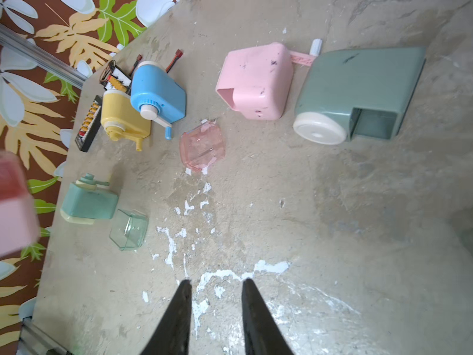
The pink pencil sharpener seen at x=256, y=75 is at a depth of 22 centimeters.
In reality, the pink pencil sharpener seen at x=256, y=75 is 9 centimeters wide.
